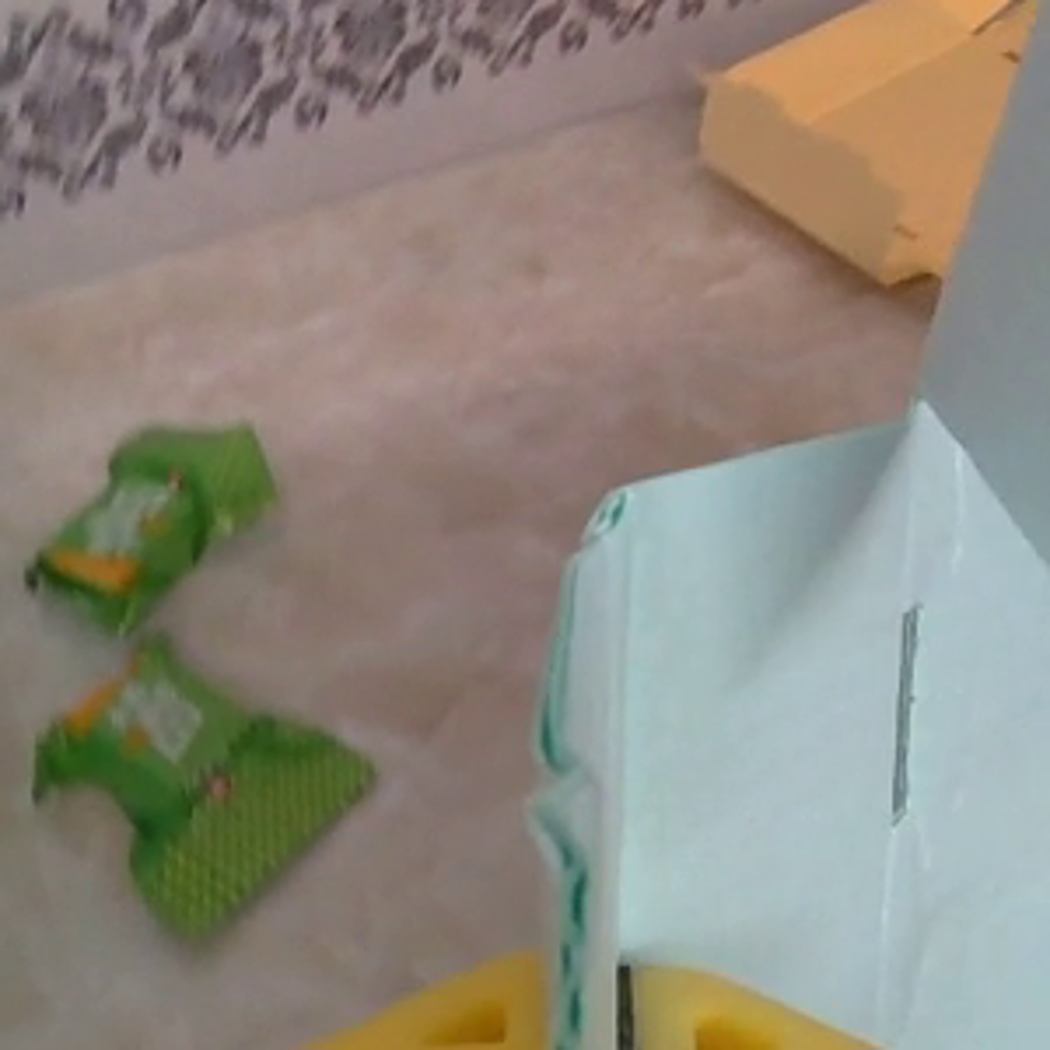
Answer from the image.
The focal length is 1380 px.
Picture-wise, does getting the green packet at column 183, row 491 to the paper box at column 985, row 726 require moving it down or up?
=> Down
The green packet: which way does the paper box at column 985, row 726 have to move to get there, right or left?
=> Left
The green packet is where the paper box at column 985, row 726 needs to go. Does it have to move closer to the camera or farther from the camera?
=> Farther
